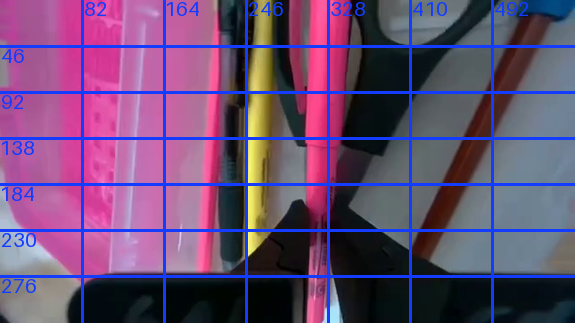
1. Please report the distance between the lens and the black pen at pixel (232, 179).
around 4.5 inches
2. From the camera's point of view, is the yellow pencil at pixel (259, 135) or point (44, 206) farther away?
point (44, 206)
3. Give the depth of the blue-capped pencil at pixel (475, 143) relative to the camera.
around 3.3 inches
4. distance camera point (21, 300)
around 12.8 inches
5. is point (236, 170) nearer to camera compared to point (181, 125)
yes
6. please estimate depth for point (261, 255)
around 2.6 inches
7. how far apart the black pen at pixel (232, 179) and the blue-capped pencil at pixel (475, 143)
around 3.3 inches
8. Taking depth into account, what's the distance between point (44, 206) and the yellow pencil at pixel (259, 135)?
around 7.8 inches
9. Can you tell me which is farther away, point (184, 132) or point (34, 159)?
point (34, 159)
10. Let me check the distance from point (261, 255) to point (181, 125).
around 3.9 inches
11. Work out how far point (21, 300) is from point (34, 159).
around 9.3 inches
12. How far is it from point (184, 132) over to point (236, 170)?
around 1.8 inches
